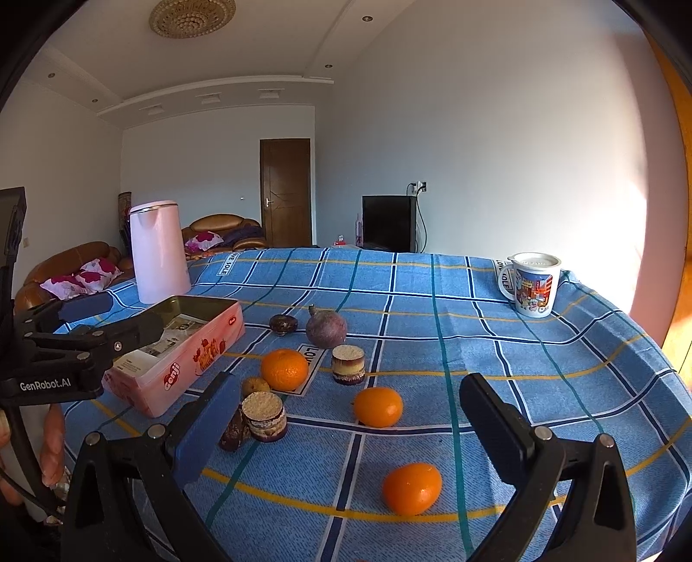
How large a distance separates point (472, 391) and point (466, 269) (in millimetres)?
455

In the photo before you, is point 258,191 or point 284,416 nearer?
point 284,416

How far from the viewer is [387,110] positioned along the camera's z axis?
1913 millimetres

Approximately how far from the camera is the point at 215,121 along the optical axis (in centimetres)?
327.4

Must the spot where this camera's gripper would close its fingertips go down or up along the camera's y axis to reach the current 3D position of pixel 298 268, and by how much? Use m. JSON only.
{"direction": "up", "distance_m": 0.099}

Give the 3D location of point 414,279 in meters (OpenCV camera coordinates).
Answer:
(0.125, -0.035, 0.503)

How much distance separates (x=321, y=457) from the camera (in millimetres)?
171

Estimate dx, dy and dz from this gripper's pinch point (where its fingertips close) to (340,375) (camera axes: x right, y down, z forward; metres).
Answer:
(-0.010, 0.040, 0.126)

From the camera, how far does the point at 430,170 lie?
160.9 cm

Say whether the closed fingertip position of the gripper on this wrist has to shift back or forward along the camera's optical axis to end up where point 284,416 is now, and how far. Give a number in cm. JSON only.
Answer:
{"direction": "forward", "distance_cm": 5.9}

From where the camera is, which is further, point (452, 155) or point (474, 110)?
point (452, 155)

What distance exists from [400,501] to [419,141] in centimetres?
203.4

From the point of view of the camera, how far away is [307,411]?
0.22 metres

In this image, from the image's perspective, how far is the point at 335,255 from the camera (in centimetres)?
56.8

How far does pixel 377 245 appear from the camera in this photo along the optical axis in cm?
214.3

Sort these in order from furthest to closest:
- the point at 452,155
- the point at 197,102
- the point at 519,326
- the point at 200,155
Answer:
the point at 200,155 → the point at 197,102 → the point at 452,155 → the point at 519,326

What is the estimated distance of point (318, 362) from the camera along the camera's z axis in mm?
293

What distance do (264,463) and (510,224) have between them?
54.63 inches

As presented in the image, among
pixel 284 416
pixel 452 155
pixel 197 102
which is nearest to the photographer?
pixel 284 416

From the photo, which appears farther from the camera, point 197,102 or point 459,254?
point 197,102

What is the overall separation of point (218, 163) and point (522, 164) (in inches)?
166.81

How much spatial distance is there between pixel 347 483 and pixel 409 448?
5.4cm

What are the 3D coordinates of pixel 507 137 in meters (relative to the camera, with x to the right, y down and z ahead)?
(0.795, -0.804, 0.977)

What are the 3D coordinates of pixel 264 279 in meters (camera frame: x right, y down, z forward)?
(-0.180, -0.040, 0.546)

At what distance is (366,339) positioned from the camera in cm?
33.8

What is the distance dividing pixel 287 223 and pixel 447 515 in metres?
4.67

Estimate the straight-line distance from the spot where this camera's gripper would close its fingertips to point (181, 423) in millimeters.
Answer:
84
